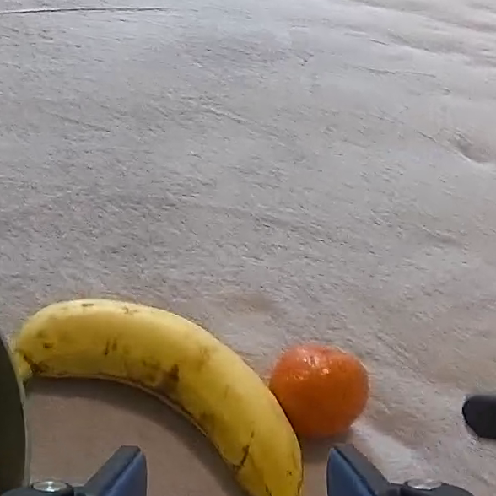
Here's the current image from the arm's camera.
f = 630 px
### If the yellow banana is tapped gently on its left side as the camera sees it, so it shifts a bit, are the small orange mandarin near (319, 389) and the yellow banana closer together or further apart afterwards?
Closer together.

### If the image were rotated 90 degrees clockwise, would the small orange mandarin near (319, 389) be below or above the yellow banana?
Below.

